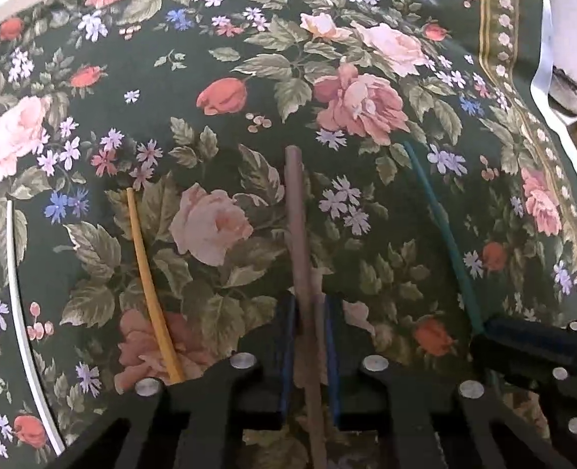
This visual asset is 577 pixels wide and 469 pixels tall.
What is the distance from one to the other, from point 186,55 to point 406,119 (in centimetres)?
13.6

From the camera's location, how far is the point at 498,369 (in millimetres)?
110

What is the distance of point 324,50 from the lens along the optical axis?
172 mm

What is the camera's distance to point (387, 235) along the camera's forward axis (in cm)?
13.7

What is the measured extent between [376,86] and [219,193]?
117 mm

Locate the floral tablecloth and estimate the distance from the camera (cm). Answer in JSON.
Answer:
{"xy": [259, 50], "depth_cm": 16.3}

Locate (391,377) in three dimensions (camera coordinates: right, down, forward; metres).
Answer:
(0.026, 0.038, 0.073)

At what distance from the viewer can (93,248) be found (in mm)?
120

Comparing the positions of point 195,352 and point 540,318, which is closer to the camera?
point 195,352

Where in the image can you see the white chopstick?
(14, 298)

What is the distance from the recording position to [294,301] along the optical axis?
113 mm

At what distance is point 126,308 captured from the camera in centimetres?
11.7

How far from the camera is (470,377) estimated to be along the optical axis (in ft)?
0.411

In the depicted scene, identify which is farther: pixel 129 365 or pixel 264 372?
pixel 129 365

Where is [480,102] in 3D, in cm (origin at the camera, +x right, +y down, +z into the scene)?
(14.7, -10.2, 19.1)

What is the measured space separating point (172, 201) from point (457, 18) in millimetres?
255

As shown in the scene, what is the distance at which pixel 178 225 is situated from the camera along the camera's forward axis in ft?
0.426

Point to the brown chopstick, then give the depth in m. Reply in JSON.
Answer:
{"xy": [300, 222], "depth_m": 0.129}

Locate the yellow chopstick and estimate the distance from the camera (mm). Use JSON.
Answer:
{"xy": [148, 273], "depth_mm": 122}

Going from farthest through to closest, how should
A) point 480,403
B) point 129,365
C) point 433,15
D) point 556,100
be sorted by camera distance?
point 556,100
point 433,15
point 129,365
point 480,403

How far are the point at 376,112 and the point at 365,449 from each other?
177 millimetres
